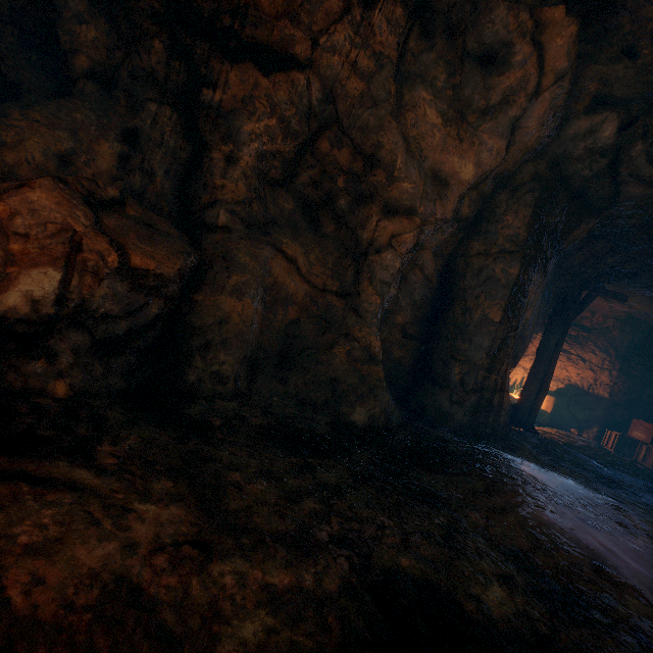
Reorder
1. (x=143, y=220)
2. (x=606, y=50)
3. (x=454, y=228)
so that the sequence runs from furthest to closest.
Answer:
(x=454, y=228) → (x=606, y=50) → (x=143, y=220)

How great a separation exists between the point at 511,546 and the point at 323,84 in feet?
14.3

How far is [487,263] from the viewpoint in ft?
17.9

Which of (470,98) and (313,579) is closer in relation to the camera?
(313,579)

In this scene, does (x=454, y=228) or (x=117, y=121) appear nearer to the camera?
(x=117, y=121)

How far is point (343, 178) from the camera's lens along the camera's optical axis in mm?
4137

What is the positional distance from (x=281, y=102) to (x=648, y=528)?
5.66 meters

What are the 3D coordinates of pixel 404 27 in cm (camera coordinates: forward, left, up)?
(353, -84, 324)

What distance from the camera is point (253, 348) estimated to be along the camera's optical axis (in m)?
3.47

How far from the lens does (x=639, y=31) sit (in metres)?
3.58

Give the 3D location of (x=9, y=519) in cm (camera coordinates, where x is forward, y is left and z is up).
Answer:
(102, 99, -60)

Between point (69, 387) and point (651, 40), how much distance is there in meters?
6.50

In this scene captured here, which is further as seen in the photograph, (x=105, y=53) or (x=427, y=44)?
(x=427, y=44)

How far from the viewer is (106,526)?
3.65ft

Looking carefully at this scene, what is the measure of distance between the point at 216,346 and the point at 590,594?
2.96 m

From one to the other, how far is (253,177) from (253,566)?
367cm

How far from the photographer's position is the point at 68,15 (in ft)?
11.2

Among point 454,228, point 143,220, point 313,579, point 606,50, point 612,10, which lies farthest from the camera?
point 454,228

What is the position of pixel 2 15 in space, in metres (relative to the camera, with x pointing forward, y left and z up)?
(3.71, 3.68, 3.53)

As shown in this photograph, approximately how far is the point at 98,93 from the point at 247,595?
484 cm

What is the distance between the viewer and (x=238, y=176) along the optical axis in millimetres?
3564

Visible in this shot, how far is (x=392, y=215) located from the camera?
13.8 ft

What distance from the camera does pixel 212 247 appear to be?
329 centimetres
